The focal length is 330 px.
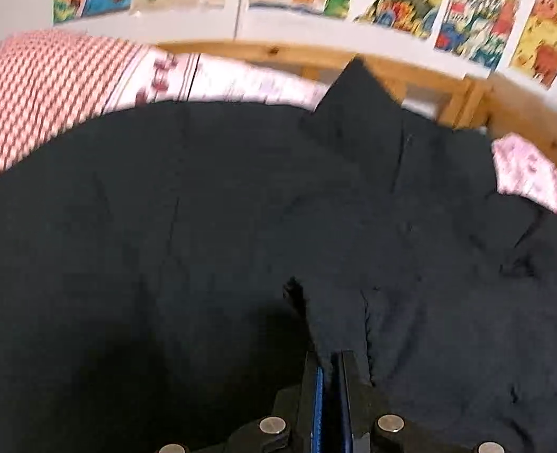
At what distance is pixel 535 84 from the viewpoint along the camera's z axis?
2.756 ft

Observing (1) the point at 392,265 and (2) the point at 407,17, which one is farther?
(2) the point at 407,17

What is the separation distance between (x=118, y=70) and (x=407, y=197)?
0.956ft

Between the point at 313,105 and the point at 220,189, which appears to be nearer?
the point at 220,189

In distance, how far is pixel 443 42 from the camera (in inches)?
30.60

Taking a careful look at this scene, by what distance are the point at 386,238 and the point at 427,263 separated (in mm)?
37

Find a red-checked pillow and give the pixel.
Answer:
[17, 84]

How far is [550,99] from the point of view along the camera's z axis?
34.31 inches

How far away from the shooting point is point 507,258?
0.23 meters

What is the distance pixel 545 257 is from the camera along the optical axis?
0.22 meters

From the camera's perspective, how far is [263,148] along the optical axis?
234mm

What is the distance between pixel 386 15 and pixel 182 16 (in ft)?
1.75

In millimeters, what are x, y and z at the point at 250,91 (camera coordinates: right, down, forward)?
(-32, -139, 316)

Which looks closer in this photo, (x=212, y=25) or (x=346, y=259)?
(x=346, y=259)

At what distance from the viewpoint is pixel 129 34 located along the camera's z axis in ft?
2.29

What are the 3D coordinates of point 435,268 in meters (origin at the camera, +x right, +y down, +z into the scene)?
(0.117, 0.029, 0.224)

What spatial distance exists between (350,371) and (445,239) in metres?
0.20

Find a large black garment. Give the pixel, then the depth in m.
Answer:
[228, 227], 0.198 m

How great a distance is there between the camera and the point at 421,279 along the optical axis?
0.703 ft
